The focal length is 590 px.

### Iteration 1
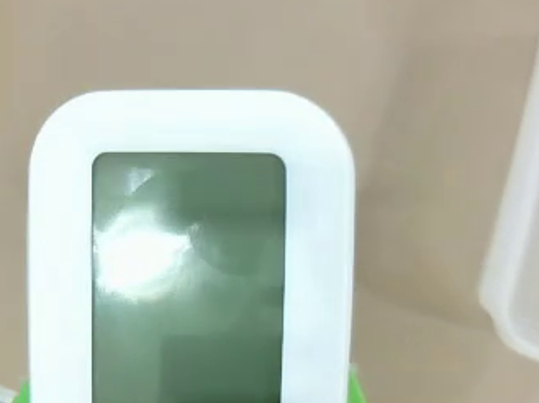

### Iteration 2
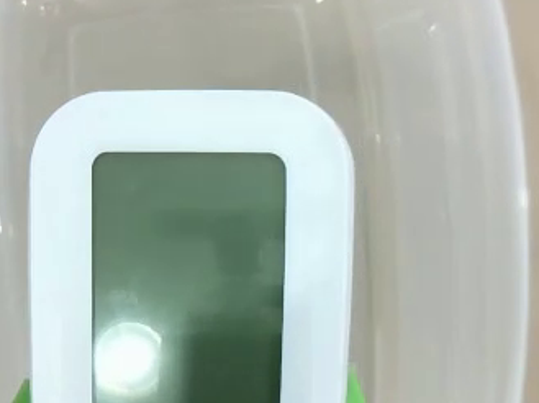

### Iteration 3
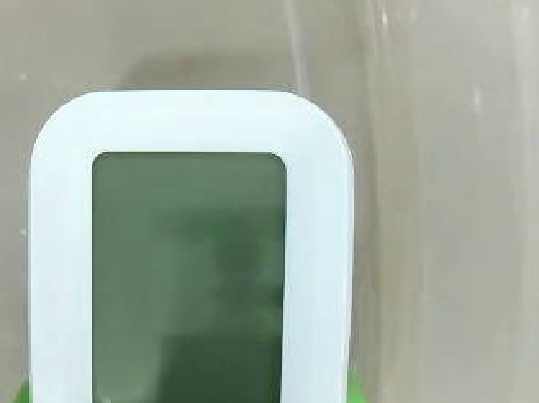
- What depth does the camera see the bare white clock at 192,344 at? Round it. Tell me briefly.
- Looks like 11 cm.
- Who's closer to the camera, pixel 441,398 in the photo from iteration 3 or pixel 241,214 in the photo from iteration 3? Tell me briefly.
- It looks like pixel 241,214 in the photo from iteration 3 is nearer.
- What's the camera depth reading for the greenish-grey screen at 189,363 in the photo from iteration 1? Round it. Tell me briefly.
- 11 cm, roughly.
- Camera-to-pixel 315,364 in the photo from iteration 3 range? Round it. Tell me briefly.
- 11 cm, roughly.
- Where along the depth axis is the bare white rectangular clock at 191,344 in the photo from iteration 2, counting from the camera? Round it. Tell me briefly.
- 11 cm from the camera.
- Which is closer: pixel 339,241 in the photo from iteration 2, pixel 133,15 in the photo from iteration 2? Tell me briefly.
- Pixel 339,241 in the photo from iteration 2 sits closer.
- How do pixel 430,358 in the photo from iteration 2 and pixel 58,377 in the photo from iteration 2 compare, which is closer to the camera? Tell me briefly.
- Looks like pixel 58,377 in the photo from iteration 2.
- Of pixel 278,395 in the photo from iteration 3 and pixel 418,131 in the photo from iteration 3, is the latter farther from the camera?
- Yes
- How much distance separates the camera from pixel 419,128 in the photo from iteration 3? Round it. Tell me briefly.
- Roughly 18 cm from the viewpoint.
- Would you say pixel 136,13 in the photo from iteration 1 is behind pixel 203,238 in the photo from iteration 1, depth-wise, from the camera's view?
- Yes
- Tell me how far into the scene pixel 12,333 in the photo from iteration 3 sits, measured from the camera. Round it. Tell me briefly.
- Maybe 18 cm.
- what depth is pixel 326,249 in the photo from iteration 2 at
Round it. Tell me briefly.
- It's about 11 cm away.
